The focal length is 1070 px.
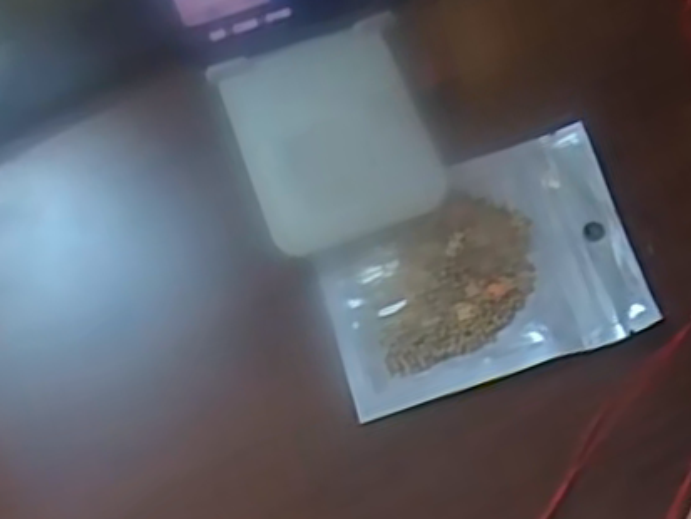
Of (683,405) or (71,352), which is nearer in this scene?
(683,405)

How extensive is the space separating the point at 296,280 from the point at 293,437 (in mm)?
56

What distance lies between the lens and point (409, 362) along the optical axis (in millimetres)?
362

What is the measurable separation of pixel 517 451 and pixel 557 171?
0.343 ft

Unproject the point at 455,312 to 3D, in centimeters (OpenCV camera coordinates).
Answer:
(3.9, 1.8, 36.7)

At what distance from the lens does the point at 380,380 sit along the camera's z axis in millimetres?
361

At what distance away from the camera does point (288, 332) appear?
37.5 cm

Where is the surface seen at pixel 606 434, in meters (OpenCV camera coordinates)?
(0.086, 0.058, 0.343)

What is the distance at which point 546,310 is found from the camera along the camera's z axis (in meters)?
0.36

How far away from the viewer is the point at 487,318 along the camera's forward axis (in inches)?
14.38

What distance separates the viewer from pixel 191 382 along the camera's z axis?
374mm

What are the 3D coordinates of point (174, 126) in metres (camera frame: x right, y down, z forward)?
(-0.062, -0.049, 0.411)

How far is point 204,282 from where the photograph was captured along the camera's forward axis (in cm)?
38.8

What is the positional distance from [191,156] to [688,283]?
0.19 meters

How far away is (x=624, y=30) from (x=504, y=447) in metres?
0.17

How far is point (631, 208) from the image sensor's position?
0.38 metres

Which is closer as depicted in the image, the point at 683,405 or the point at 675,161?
the point at 683,405

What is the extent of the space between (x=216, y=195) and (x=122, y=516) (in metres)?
0.12

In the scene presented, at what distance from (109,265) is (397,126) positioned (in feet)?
0.38

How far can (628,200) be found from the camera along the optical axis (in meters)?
0.38
